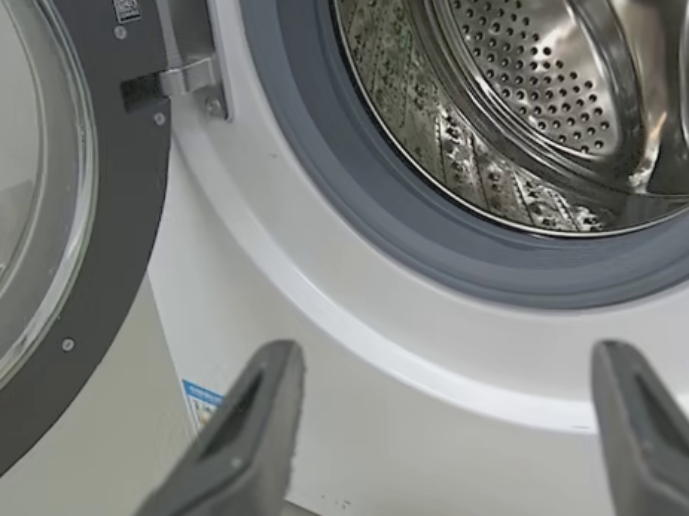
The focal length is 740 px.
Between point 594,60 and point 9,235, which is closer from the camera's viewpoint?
point 9,235

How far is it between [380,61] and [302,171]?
281mm

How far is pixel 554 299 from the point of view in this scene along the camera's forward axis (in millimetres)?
441

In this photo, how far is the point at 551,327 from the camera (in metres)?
0.451

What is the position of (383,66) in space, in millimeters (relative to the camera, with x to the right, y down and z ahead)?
(38, -190, 757)

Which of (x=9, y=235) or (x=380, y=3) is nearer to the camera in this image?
(x=9, y=235)

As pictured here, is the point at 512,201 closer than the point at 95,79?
No

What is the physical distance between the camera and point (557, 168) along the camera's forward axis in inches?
31.09

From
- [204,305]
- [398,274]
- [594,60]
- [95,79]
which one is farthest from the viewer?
[594,60]

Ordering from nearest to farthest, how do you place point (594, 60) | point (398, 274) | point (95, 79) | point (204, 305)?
1. point (95, 79)
2. point (398, 274)
3. point (204, 305)
4. point (594, 60)

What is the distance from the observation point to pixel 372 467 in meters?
0.593

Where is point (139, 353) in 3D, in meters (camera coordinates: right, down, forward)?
(-0.265, 0.126, 0.986)

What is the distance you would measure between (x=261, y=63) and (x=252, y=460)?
0.430m

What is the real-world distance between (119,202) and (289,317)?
0.501 ft

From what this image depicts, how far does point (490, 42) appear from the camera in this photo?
79.0 centimetres

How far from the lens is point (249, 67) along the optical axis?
19.74 inches

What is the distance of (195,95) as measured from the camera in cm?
53.0

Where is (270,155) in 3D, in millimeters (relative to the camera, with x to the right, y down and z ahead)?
(-51, -69, 525)

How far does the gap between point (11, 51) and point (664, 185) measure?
2.001 ft

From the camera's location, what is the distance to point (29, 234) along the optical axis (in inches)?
17.65

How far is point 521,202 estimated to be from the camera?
0.754 metres

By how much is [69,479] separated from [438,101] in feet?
1.858

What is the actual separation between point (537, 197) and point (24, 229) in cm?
49.9
